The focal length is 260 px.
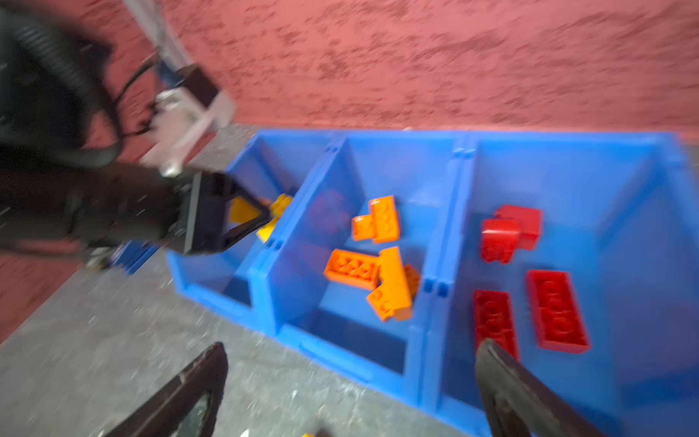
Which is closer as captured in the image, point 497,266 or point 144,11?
point 497,266

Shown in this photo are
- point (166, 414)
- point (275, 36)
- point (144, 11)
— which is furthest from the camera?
point (144, 11)

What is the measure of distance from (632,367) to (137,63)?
91.2cm

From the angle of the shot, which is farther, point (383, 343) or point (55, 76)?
point (383, 343)

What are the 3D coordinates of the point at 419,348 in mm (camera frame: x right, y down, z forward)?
(47, 82, 174)

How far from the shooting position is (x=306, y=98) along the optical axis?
56.6 centimetres

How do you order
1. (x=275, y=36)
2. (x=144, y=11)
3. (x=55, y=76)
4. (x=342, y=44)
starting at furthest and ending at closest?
(x=144, y=11) → (x=275, y=36) → (x=342, y=44) → (x=55, y=76)

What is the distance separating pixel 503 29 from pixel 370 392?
1.442 ft

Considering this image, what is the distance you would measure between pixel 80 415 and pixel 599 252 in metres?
0.632

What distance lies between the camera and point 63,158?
141 mm

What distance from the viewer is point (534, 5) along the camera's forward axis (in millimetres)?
302

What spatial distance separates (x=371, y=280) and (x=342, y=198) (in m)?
0.105

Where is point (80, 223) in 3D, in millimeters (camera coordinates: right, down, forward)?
(-164, 3, 154)

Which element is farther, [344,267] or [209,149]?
[209,149]

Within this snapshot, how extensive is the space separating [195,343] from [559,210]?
46.7 centimetres

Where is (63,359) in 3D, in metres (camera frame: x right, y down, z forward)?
(-0.427, 0.197, 0.382)

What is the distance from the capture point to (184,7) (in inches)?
20.60

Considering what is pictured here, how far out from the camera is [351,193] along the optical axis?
358 mm

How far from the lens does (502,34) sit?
1.099ft

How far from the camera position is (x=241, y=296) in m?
0.359

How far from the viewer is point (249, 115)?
0.702m

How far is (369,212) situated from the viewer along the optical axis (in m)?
0.383
